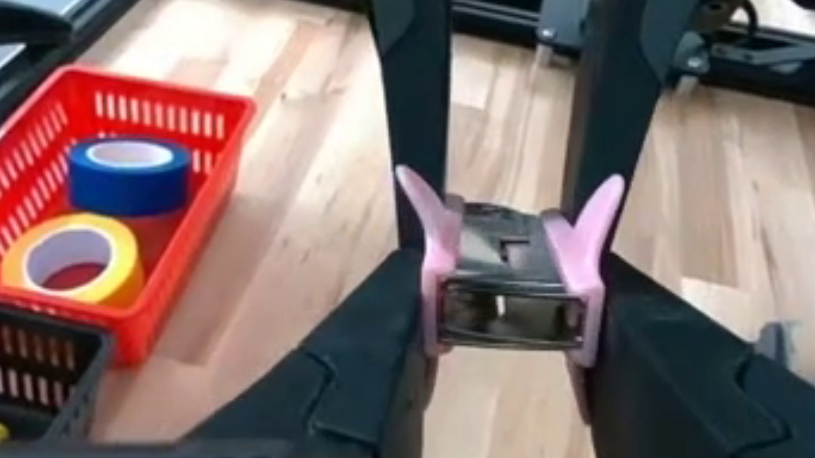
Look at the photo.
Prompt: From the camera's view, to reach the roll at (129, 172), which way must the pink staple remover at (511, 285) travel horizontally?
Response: left

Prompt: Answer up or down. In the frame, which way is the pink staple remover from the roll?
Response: down

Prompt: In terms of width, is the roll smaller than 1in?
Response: no

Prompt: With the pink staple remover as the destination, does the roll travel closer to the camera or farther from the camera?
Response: closer

